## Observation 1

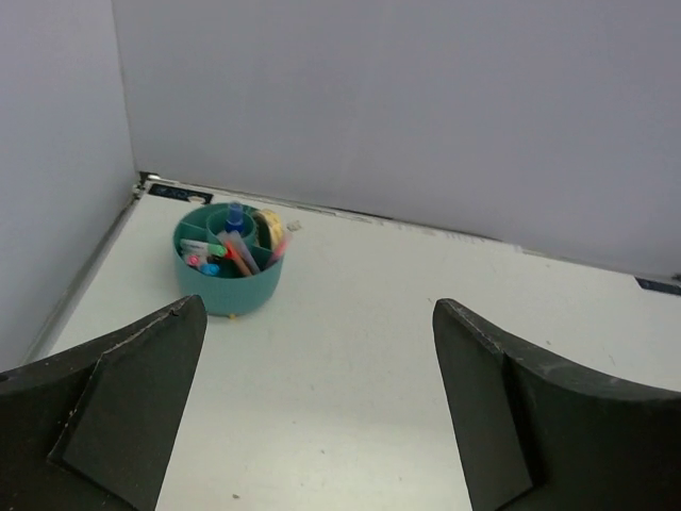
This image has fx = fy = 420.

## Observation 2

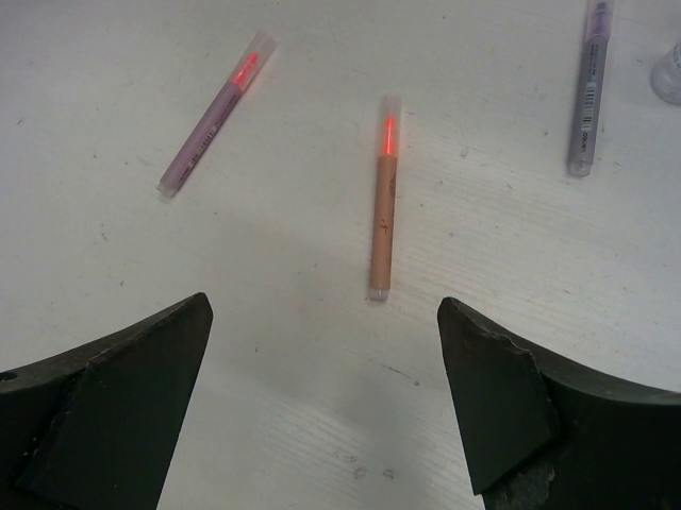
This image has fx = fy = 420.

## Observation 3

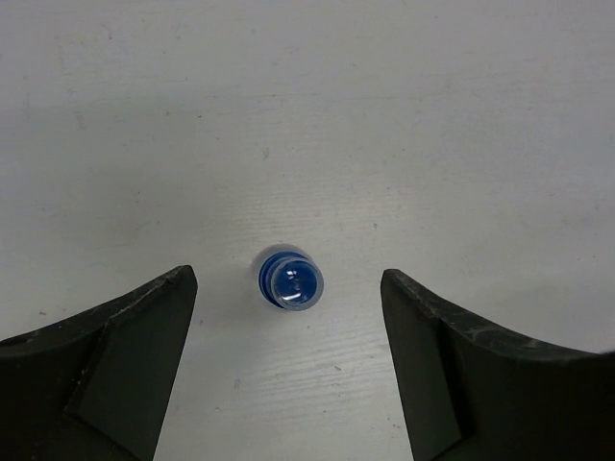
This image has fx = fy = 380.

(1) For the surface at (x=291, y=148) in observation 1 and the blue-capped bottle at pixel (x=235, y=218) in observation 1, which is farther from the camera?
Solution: the surface at (x=291, y=148) in observation 1
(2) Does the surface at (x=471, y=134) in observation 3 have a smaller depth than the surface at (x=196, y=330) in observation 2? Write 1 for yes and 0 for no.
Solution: 0
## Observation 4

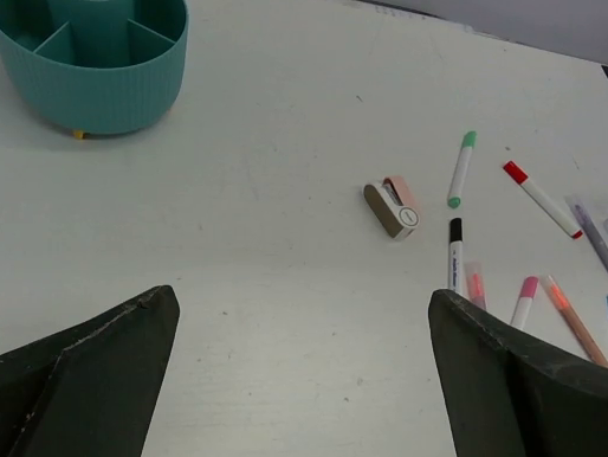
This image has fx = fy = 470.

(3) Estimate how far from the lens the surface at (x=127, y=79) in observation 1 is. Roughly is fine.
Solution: 65cm
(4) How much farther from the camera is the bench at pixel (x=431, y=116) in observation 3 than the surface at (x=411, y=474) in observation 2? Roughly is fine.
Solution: 6cm
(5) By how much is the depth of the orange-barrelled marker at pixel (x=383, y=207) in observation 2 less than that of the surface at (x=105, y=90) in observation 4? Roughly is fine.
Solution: 13cm
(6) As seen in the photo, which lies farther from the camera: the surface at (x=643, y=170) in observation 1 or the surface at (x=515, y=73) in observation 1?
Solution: the surface at (x=643, y=170) in observation 1
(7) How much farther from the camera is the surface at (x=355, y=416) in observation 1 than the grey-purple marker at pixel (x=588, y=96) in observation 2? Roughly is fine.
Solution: 30cm
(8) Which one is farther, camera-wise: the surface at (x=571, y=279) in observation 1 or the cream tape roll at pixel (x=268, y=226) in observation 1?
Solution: the surface at (x=571, y=279) in observation 1
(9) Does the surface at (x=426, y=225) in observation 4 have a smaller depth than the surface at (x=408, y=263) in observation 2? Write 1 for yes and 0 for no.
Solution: 0
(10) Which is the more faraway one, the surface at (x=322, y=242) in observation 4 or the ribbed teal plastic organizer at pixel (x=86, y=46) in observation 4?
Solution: the surface at (x=322, y=242) in observation 4
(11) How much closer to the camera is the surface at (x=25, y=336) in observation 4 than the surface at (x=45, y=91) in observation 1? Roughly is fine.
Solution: 14cm
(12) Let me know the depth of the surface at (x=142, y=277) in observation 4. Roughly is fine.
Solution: 38cm
